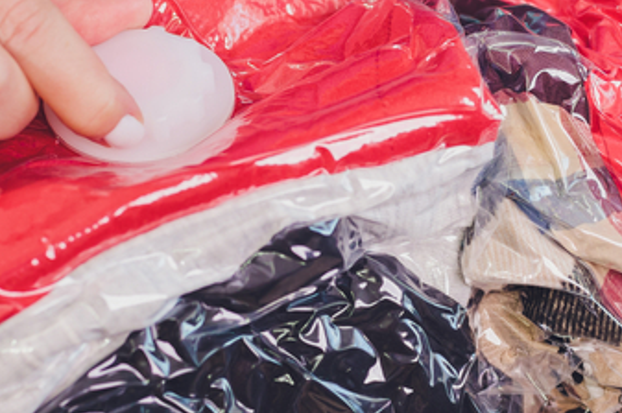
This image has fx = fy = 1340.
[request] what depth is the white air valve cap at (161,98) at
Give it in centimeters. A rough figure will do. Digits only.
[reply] 44
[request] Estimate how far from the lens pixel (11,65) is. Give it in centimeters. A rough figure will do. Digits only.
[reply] 42
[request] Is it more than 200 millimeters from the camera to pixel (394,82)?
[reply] yes
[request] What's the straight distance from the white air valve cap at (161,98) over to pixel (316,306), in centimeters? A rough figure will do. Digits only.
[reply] 9
